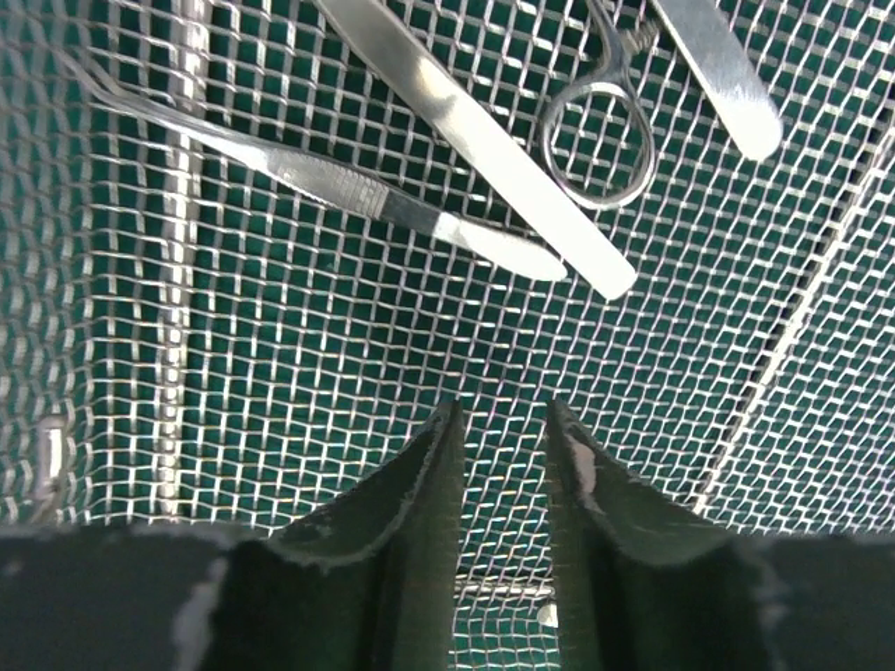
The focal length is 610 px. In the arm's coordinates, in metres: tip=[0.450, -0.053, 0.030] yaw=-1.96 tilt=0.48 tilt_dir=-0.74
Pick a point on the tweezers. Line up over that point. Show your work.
Tweezers: at (341, 188)
Going straight down, the gripper lands at: (494, 389)
Error right in the picture ~ -0.033 m
Error up in the picture ~ 0.054 m
Picture right, in the arm's axes = (cos(yaw), sin(yaw)) = (cos(-1.96), sin(-1.96)) = (-0.379, -0.925)
Picture up, in the arm's axes = (-sin(yaw), cos(yaw)) = (0.925, -0.379)
Move = error right * picture right + error up * picture up = -0.033 * (-0.379, -0.925) + 0.054 * (0.925, -0.379) = (0.062, 0.010) m
Target = tip + move = (0.450, -0.053) + (0.062, 0.010) = (0.512, -0.043) m
Length of the move = sqrt(0.062**2 + 0.010**2) = 0.063 m
Lined up before the move (within 0.02 m)? 0.063 >= 0.02, so no
